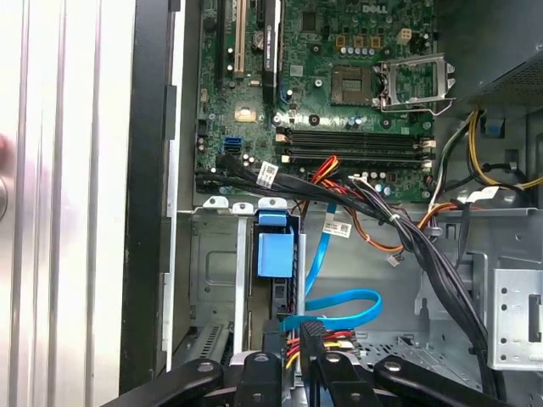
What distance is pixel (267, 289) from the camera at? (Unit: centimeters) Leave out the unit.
21
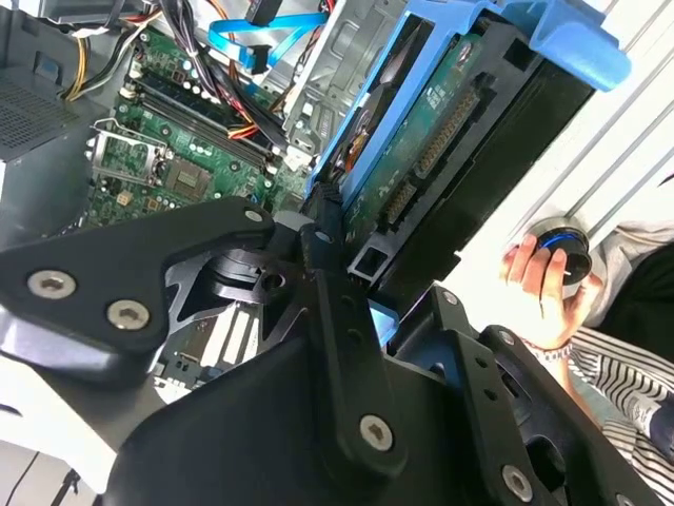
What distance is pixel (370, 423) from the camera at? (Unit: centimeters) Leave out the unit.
6
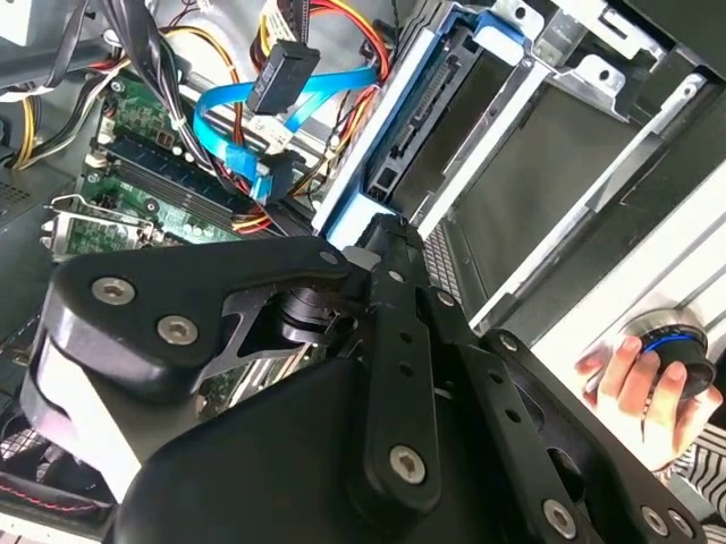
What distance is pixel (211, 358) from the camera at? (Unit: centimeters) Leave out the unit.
7
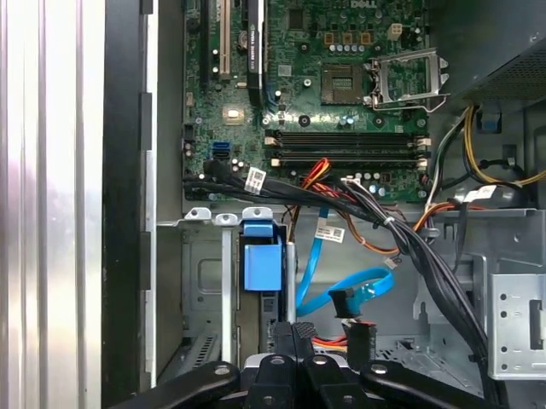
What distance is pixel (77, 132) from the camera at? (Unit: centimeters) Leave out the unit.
35
